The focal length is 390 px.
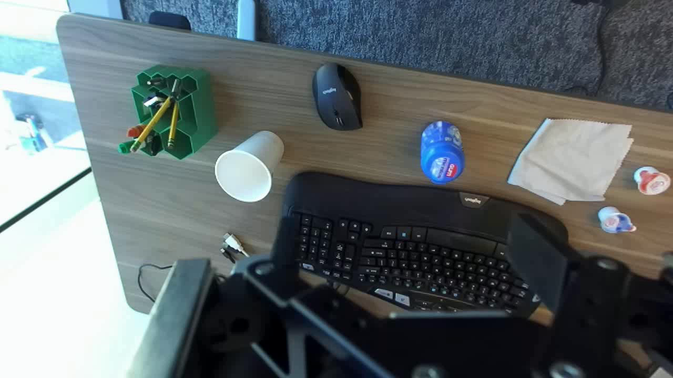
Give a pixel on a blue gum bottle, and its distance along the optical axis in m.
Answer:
(441, 153), 0.494 m

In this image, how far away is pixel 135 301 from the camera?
0.98 meters

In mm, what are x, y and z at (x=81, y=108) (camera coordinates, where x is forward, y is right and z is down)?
(699, -459, -146)

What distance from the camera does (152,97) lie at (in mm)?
572

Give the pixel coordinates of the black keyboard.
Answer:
(368, 196)

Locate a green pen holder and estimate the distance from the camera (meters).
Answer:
(202, 112), 0.610 meters

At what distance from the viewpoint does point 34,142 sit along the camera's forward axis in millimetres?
1775

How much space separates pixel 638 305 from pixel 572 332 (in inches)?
1.92

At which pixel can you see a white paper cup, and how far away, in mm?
(265, 149), 580 mm

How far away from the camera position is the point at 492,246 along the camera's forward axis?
0.60 m

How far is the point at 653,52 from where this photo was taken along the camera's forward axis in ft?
3.60

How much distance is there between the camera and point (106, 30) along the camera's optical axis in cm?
60.7

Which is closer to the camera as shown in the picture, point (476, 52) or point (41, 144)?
point (476, 52)

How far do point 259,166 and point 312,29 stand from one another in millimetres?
774

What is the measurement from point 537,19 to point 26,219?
1.77 metres

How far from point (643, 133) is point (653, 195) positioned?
105 mm

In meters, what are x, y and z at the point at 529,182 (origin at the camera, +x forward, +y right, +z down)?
(0.586, 0.294, -0.009)

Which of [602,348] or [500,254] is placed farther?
[500,254]

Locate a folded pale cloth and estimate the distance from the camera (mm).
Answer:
(573, 159), 551 mm

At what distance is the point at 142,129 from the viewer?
58.2 cm

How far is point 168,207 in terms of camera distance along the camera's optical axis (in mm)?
783

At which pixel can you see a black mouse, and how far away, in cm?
(336, 97), 54.9 cm

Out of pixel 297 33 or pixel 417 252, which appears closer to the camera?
pixel 417 252
